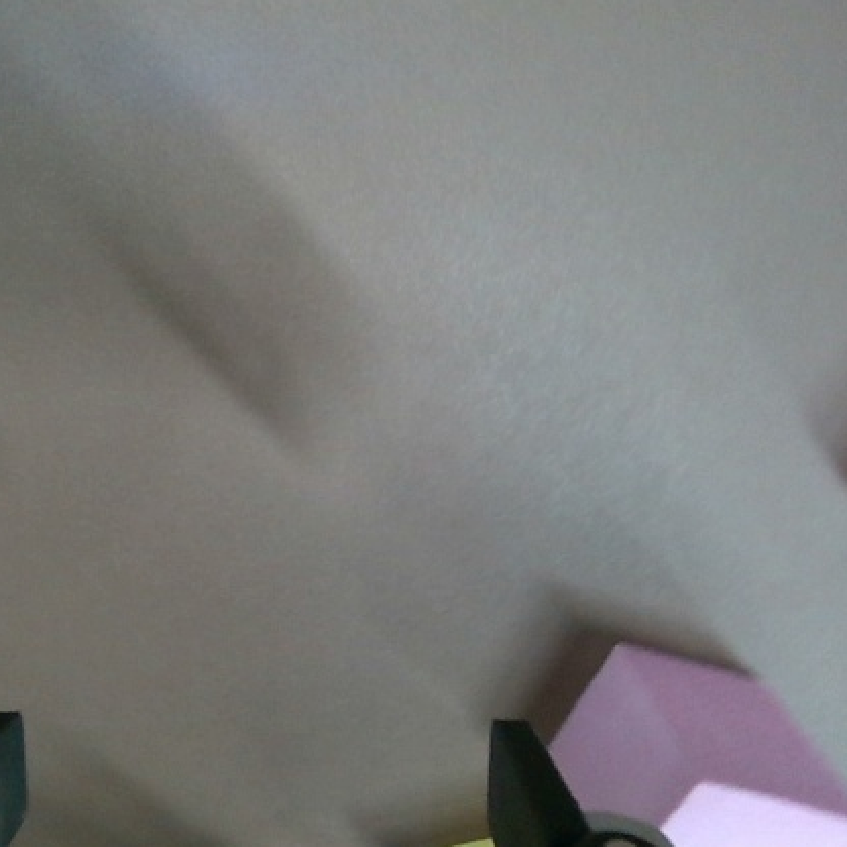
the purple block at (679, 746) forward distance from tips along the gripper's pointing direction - 5.8 cm
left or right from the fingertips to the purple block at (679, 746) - Right
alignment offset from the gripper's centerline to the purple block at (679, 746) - 11.6 cm right, then 2.5 cm down
